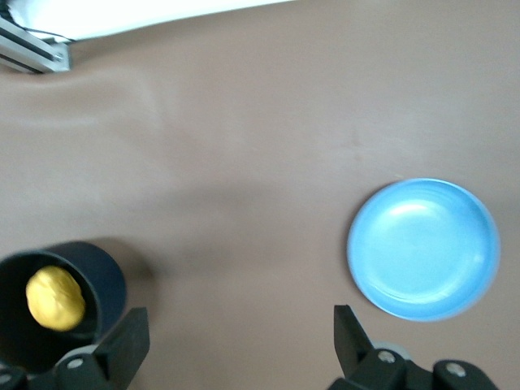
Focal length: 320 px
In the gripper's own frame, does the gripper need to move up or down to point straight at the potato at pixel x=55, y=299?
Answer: down
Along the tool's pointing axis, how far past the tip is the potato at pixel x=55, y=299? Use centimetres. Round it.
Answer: 26
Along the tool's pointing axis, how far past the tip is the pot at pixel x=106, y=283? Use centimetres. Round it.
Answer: 26
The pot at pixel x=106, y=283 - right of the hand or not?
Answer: nope
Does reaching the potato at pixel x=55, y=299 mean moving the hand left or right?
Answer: left
